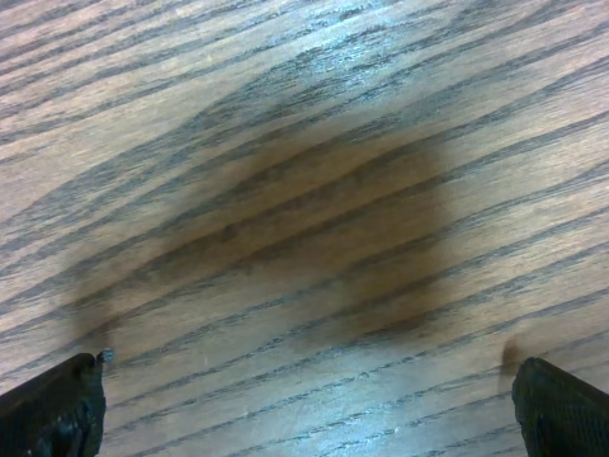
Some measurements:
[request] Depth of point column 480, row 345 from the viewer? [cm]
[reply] 10.1 centimetres
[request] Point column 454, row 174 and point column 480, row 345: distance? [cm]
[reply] 4.3 centimetres
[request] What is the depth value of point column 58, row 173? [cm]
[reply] 9.9 centimetres
